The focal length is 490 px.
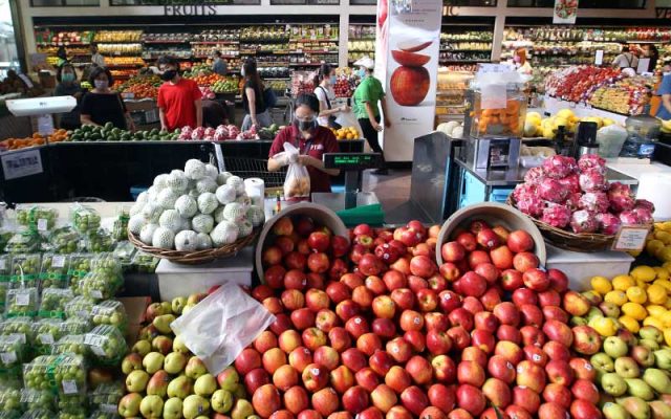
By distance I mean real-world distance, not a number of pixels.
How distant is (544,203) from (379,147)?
16.8 ft

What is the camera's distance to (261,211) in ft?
7.47

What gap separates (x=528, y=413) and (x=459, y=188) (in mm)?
3119

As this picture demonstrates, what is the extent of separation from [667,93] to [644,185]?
4.67 m

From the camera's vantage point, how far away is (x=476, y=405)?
1617 millimetres

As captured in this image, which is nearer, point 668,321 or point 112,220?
point 668,321

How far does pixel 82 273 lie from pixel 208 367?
81 centimetres

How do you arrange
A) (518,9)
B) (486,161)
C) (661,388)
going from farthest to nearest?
(518,9), (486,161), (661,388)

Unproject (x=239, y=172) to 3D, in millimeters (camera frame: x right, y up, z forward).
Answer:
(-935, 363, 4809)

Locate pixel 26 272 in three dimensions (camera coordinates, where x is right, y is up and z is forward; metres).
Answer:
(-1.38, -0.28, 2.21)

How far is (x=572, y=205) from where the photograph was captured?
228 centimetres

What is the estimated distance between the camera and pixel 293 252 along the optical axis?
2191mm

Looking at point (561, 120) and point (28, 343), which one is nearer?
point (28, 343)

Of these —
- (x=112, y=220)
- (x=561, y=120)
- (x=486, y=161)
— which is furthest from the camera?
(x=561, y=120)

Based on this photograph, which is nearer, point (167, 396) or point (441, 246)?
point (167, 396)

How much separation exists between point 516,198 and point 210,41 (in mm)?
11742

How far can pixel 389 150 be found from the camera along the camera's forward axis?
7.70 m

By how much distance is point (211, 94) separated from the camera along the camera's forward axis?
9289 millimetres

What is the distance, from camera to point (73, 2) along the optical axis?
12703 millimetres

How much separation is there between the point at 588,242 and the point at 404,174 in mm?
5489

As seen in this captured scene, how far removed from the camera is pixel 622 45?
42.4 ft

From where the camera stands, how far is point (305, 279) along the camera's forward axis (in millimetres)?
2100

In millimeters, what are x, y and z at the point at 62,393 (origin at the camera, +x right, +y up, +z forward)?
(-952, -641, 1720)
